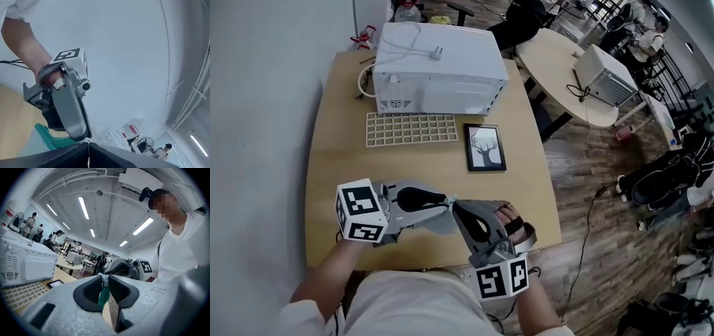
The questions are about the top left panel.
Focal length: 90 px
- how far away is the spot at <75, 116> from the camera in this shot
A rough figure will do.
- about 110 mm
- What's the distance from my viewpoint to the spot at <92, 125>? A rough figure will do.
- about 1179 mm
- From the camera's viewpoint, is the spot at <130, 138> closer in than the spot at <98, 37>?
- no
